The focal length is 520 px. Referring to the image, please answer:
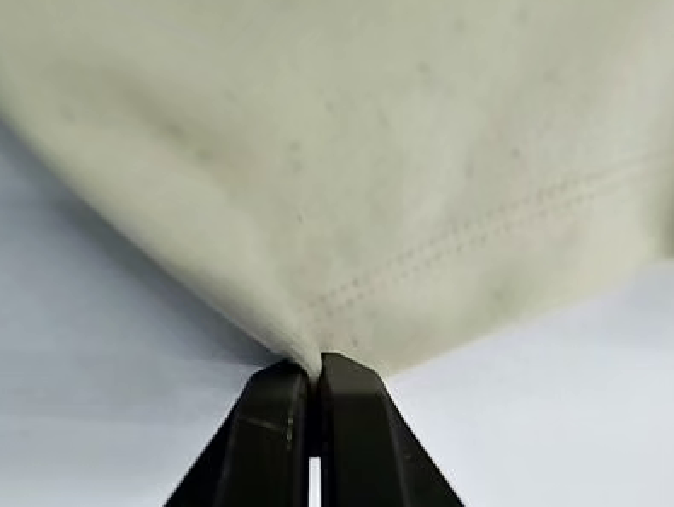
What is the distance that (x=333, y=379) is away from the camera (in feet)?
0.261

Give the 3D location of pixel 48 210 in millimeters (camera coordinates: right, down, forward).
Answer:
(-44, -6, 80)

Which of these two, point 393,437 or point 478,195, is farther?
point 478,195

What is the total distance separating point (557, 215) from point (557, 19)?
3.1cm

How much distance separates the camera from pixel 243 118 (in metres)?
0.081

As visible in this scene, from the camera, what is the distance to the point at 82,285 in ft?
0.275

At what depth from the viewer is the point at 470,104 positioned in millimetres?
91

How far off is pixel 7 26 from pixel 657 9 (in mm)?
98

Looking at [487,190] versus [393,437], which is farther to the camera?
[487,190]

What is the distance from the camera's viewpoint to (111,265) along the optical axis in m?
0.084

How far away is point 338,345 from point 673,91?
0.072 meters

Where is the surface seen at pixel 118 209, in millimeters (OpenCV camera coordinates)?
(-33, -6, 79)

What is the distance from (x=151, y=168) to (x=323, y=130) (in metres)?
0.027

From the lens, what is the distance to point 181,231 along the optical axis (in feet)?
0.266

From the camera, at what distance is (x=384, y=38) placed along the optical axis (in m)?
0.086

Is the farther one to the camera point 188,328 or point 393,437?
point 188,328

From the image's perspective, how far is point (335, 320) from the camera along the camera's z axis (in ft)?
0.296

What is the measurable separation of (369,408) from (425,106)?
0.050m

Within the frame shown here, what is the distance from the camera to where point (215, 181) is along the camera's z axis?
82mm

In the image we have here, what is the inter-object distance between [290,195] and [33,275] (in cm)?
4.3

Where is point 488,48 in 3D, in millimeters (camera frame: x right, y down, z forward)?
(24, -32, 89)
